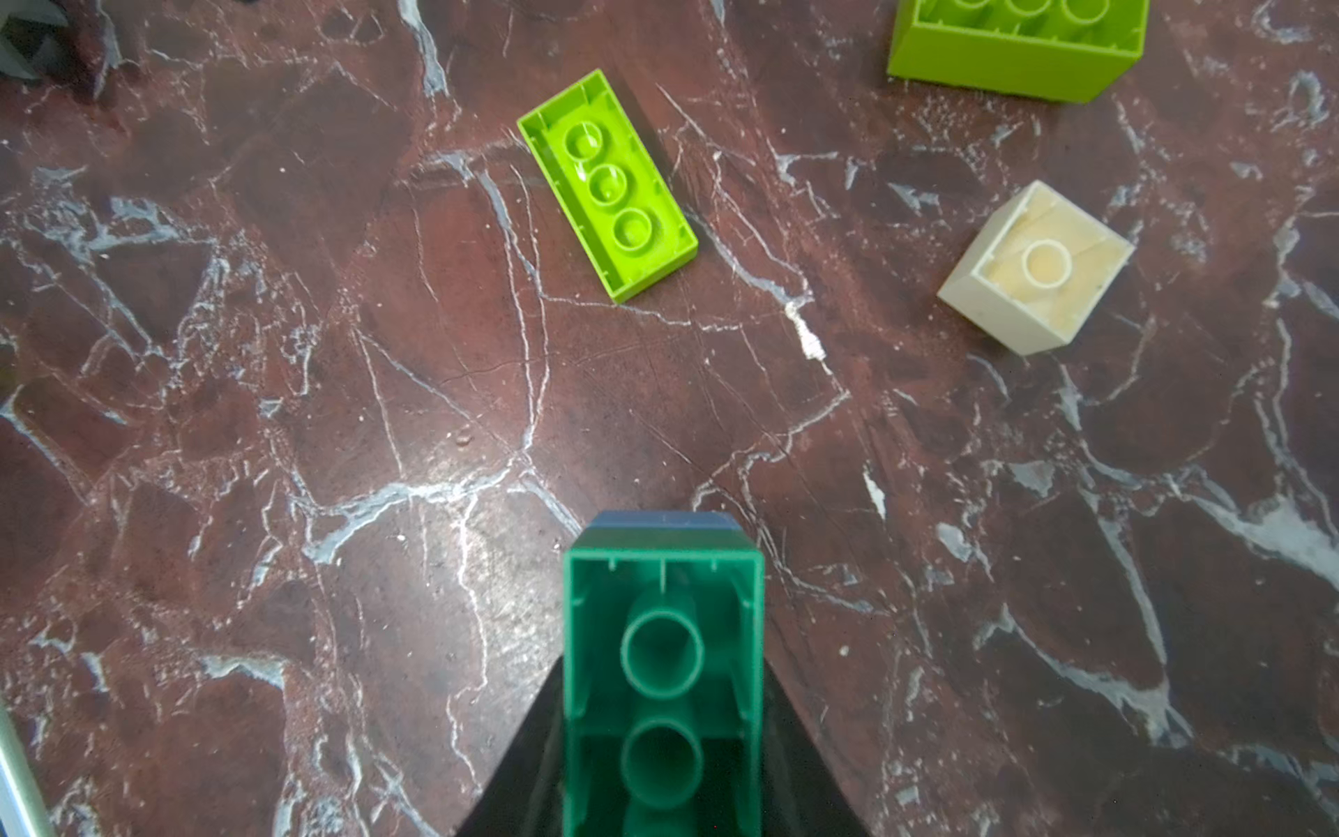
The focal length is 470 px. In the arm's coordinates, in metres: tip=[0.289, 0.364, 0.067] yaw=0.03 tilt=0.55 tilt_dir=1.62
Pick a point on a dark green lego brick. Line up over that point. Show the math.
Dark green lego brick: pixel (663, 579)
Where the gripper would land: (661, 679)
Error right in the image ≈ 0.000 m
Error up in the image ≈ 0.023 m
Image right, in the arm's axes = (cos(yaw), sin(yaw)) = (cos(0.03), sin(0.03)) = (1.000, 0.030)
Image up, in the arm's axes = (-sin(yaw), cos(yaw)) = (-0.030, 1.000)
Move = error right · image right + error up · image up = 0.000 · (1.000, 0.030) + 0.023 · (-0.030, 1.000) = (-0.001, 0.023) m
Target = tip + move = (0.289, 0.364) + (-0.001, 0.023) = (0.288, 0.387) m
Length of the move = √((-0.001)² + 0.023²) = 0.023 m
Already lined up (within 0.02 m)? 0.023 ≥ 0.02, so no
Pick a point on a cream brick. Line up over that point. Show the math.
Cream brick: pixel (1036, 267)
Where the gripper would land: (661, 679)
Error right in the image ≈ 0.105 m
Error up in the image ≈ 0.093 m
Image right, in the arm's axes = (cos(yaw), sin(yaw)) = (cos(0.03), sin(0.03)) = (1.000, 0.030)
Image up, in the arm's axes = (-sin(yaw), cos(yaw)) = (-0.030, 1.000)
Move = error right · image right + error up · image up = 0.105 · (1.000, 0.030) + 0.093 · (-0.030, 1.000) = (0.102, 0.096) m
Target = tip + move = (0.289, 0.364) + (0.102, 0.096) = (0.391, 0.460) m
Length of the move = √(0.102² + 0.096²) = 0.140 m
Already lined up (within 0.02 m)? 0.140 ≥ 0.02, so no
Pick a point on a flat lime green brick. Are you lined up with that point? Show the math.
Flat lime green brick: pixel (609, 185)
Where the gripper would land: (661, 679)
Error right in the image ≈ -0.019 m
Error up in the image ≈ 0.126 m
Image right, in the arm's axes = (cos(yaw), sin(yaw)) = (cos(0.03), sin(0.03)) = (1.000, 0.030)
Image up, in the arm's axes = (-sin(yaw), cos(yaw)) = (-0.030, 1.000)
Move = error right · image right + error up · image up = -0.019 · (1.000, 0.030) + 0.126 · (-0.030, 1.000) = (-0.023, 0.125) m
Target = tip + move = (0.289, 0.364) + (-0.023, 0.125) = (0.266, 0.489) m
Length of the move = √((-0.023)² + 0.125²) = 0.127 m
Lined up (within 0.02 m)? 0.127 ≥ 0.02, so no
